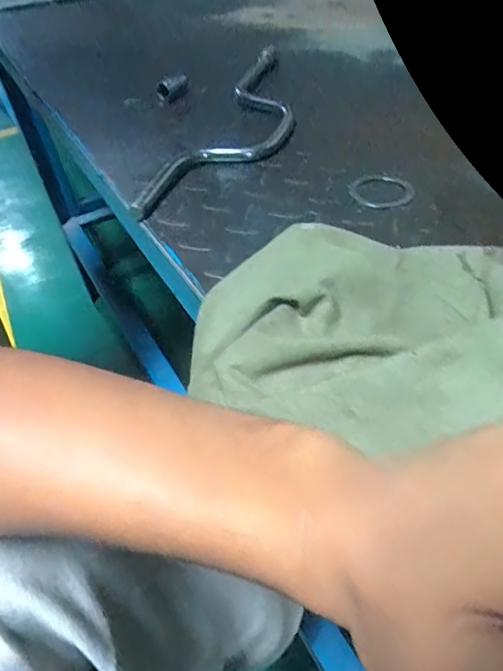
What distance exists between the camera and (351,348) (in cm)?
23.6

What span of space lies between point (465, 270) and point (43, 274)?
139.8cm

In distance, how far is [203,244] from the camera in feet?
1.121

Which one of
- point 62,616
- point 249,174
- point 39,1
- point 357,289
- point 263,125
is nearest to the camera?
point 62,616

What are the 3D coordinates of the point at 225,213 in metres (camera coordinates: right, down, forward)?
(-0.021, -0.095, 0.370)

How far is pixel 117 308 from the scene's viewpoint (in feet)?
5.227

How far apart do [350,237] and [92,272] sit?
130.4 centimetres

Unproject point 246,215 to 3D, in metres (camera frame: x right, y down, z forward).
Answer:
(-0.004, -0.094, 0.372)

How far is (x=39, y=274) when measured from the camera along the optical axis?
1.466 metres

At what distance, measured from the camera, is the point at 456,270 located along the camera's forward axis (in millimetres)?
283

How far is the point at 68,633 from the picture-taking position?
206mm

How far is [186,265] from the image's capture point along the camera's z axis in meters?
0.327

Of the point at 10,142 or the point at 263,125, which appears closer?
the point at 263,125

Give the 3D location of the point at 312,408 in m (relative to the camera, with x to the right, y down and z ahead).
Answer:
(0.027, 0.032, 0.207)

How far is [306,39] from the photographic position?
72.0 cm

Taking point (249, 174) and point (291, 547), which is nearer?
point (291, 547)

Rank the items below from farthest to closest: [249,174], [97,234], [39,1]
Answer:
[97,234]
[39,1]
[249,174]

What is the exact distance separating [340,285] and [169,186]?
217mm

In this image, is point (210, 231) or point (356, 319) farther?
point (210, 231)

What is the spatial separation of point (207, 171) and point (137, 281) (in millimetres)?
1147

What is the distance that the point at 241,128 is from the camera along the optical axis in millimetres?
516

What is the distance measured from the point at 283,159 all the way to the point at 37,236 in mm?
1547

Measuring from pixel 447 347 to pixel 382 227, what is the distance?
0.178 meters
